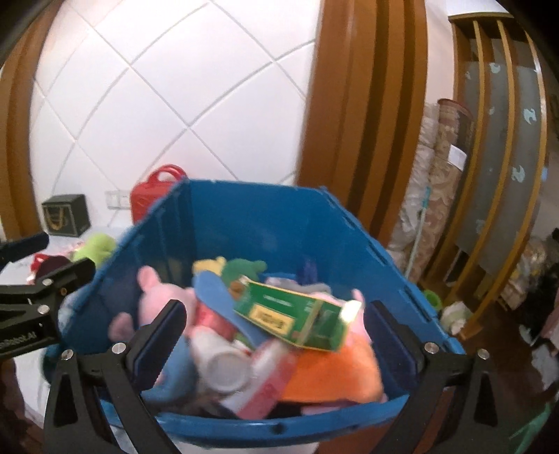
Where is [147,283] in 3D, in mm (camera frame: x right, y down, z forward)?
(-184, 66, 268)

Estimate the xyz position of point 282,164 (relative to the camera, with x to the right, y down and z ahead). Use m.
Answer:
(0.030, -0.293, 0.823)

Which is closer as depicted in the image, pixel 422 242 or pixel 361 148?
pixel 361 148

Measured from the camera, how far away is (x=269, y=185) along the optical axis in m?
0.578

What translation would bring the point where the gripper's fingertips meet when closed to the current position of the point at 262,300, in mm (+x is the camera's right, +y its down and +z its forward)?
(-17, 40, 130)

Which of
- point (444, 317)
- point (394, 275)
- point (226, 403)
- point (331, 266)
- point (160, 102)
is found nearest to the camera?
point (226, 403)

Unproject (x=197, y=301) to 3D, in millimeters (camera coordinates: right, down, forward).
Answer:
(-115, 93, 295)

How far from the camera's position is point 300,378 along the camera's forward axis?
19.6 cm

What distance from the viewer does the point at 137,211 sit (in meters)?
0.656

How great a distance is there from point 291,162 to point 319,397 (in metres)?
0.802

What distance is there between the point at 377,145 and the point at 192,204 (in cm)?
66.5

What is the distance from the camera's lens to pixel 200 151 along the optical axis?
0.747 m

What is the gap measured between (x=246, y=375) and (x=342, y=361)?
10.2cm

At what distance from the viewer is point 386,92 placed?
1.878 ft

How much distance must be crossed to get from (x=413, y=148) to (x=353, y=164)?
1.004 feet

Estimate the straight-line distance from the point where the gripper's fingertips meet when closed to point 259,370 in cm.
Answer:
12.7

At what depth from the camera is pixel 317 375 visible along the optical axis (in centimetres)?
19.1

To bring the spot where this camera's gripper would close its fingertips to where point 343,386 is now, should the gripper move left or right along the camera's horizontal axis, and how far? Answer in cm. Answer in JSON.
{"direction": "right", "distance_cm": 6.7}

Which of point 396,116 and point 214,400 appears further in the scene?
point 396,116

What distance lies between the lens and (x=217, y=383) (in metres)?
0.173

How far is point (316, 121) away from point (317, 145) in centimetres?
8.8

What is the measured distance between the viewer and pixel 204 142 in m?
0.731

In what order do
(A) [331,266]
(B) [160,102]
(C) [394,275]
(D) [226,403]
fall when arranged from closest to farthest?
1. (D) [226,403]
2. (C) [394,275]
3. (A) [331,266]
4. (B) [160,102]

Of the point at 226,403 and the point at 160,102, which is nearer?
the point at 226,403

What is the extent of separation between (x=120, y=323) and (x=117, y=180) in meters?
0.805

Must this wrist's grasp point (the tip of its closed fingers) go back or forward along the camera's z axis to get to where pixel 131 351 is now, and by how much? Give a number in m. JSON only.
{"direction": "back", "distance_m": 0.069}

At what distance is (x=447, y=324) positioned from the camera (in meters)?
0.792
